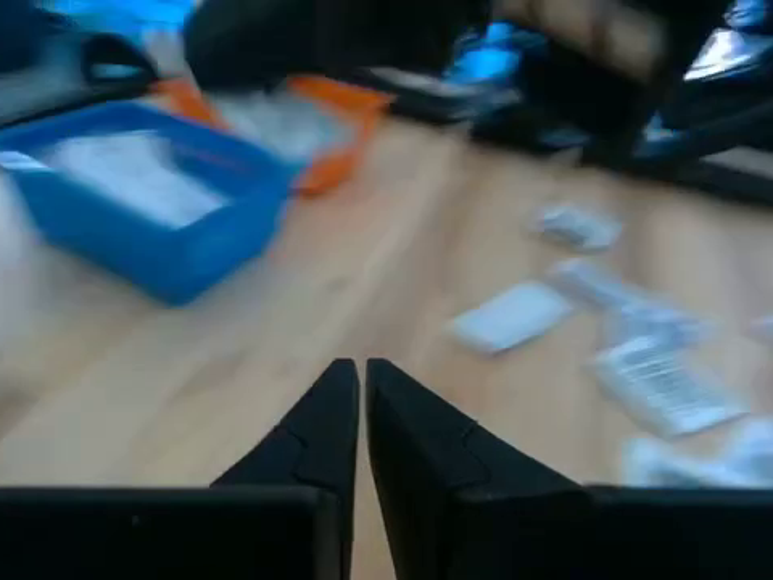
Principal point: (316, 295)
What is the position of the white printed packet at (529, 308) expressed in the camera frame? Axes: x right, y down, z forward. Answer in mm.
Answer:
[131, 8, 319]
